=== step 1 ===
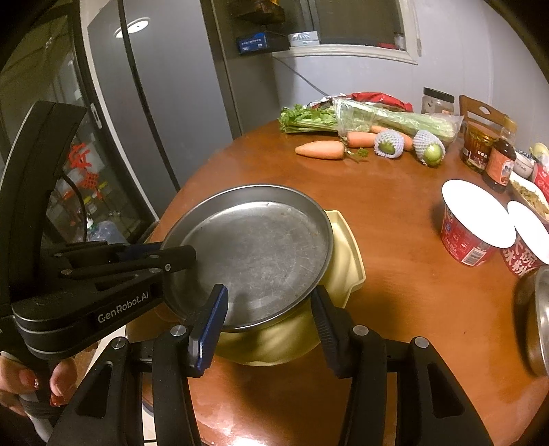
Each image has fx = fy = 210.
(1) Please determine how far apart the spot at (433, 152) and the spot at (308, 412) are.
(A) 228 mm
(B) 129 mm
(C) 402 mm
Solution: (C)
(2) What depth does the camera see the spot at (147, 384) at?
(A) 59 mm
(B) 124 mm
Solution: (B)
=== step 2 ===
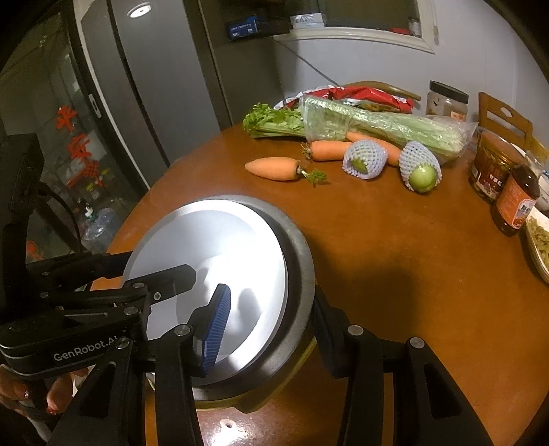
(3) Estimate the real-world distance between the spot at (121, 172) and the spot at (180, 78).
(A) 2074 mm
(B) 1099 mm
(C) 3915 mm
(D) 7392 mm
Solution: (B)
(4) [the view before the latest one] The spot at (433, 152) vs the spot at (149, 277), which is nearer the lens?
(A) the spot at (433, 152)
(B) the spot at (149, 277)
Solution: (B)
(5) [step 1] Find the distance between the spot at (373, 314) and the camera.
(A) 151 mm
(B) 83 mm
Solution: (A)
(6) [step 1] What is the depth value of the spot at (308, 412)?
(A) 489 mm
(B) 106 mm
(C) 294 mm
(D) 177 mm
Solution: (B)
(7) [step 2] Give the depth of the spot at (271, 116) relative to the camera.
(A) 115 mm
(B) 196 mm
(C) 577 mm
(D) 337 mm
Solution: (D)
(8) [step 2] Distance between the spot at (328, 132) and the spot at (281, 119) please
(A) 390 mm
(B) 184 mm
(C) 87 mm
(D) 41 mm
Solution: (C)
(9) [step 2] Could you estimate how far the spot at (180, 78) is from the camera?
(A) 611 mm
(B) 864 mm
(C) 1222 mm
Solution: (A)
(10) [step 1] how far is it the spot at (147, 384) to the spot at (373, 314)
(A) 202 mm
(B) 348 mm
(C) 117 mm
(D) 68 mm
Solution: (A)
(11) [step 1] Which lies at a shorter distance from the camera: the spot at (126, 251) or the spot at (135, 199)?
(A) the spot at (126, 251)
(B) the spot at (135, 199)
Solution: (A)
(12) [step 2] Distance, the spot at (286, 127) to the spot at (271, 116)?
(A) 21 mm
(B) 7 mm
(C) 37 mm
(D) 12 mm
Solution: (C)
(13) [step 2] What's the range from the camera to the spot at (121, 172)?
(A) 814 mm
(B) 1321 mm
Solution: (B)
